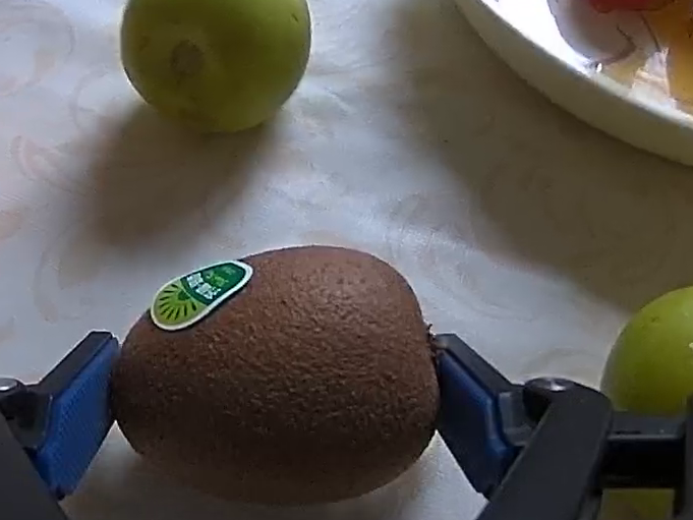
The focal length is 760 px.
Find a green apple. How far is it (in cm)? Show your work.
Location: (215, 26)
Opposite edges: (121, 38), (310, 38)
Span in the image = 310 − 121 = 189 px
Actual span ≈ 5.0 cm
Distance = focal length × actual span ÷ span in the image = 760 × 5.0 ÷ 189 = 20.1 cm
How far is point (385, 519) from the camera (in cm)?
14.7
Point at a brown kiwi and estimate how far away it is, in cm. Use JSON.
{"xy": [305, 389], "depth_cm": 10.9}
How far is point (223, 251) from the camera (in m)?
0.19
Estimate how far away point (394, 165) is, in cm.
20.9
